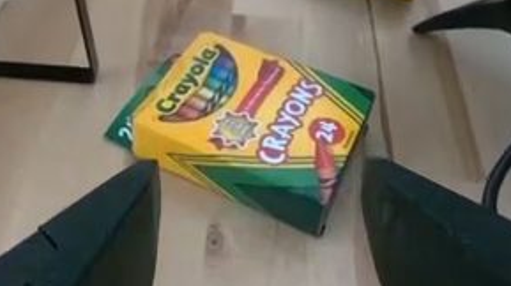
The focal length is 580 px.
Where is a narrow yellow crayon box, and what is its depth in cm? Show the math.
Pixel: (248, 120)
Edge pixels: (157, 83), (346, 164)
Size in the image = √((346 − 157)² + (164 − 83)²) = 206 px
True size ≈ 9.7 cm
Distance from the camera = focal length × true size / size in the image = 580 × 9.7 / 206 = 27.3 cm
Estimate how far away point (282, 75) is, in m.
0.286
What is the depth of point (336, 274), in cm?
24.0
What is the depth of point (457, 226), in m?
0.076
